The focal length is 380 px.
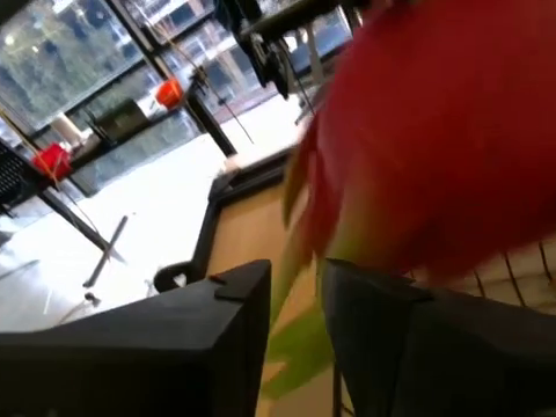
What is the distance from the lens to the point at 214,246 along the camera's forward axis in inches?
23.80

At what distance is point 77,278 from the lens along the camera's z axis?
2.59m

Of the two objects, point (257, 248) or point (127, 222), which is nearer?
point (257, 248)

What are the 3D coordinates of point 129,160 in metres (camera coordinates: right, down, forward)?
(-1.418, -0.456, 3.512)

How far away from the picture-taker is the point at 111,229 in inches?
118.37

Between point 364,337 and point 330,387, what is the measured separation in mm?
277

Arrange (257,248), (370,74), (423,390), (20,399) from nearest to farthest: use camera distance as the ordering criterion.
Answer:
1. (20,399)
2. (423,390)
3. (370,74)
4. (257,248)

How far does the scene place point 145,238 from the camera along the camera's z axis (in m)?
2.63

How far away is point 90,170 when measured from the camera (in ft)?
11.51

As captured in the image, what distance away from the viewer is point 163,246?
95.07 inches

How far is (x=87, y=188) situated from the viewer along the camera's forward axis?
141.14 inches

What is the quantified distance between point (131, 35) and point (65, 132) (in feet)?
4.17

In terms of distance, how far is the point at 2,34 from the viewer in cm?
298.6

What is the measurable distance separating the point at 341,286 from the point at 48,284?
10.628 feet

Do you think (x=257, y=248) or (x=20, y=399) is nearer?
(x=20, y=399)

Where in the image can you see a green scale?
(290, 342)

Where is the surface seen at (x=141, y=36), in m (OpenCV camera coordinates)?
(-1.162, -1.464, 3.149)

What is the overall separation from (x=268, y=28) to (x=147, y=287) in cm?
166.9
